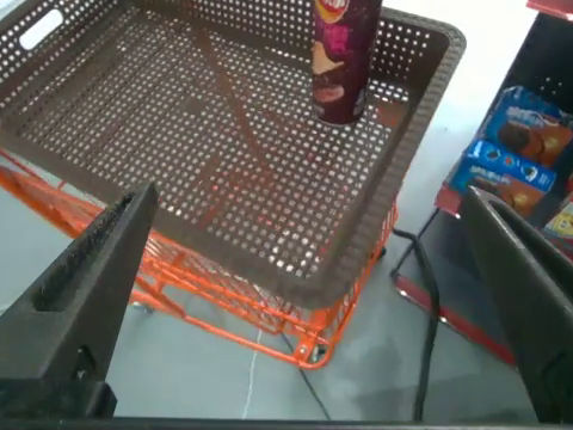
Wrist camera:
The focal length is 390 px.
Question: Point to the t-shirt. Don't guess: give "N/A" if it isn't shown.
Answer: N/A

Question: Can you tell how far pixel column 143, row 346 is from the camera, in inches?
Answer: 42.9

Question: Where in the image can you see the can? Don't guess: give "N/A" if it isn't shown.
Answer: column 340, row 60

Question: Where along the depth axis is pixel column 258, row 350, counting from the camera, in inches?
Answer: 41.5

